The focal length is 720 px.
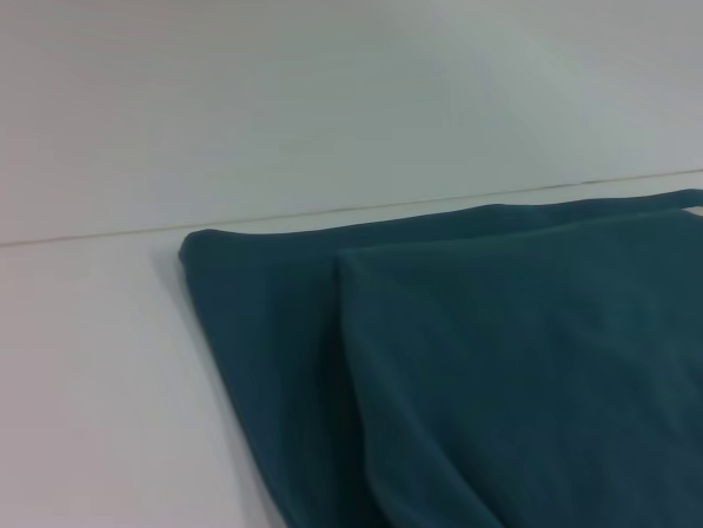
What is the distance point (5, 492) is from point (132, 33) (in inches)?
14.42

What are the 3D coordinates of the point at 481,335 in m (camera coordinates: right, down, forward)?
(0.058, 0.032, 0.320)

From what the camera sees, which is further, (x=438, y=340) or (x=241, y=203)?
(x=241, y=203)

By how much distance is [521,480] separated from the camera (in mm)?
263

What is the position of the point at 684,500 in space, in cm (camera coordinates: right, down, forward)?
(12.5, 8.9, 27.2)

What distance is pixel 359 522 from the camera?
24.3 cm

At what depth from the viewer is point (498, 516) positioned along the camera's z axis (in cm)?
25.1

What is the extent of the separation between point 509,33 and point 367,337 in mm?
440

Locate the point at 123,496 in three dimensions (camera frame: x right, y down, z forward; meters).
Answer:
(-0.074, 0.075, 0.234)

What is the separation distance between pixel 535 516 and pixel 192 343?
145 millimetres

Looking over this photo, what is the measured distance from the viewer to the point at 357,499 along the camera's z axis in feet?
0.82

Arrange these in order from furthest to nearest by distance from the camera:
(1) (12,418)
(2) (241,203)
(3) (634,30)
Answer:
(3) (634,30)
(2) (241,203)
(1) (12,418)

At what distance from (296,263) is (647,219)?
0.730 feet

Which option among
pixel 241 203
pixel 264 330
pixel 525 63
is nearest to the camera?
pixel 264 330

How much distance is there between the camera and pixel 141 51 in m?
0.49

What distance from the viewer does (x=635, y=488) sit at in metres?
0.27

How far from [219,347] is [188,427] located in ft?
0.13

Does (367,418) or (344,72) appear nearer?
(367,418)

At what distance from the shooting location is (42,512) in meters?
0.23

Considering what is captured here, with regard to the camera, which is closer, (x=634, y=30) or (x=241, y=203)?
(x=241, y=203)

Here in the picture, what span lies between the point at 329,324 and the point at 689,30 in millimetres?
639

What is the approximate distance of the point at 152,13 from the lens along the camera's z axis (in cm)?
53.9

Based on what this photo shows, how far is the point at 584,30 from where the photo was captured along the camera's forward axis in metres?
0.70
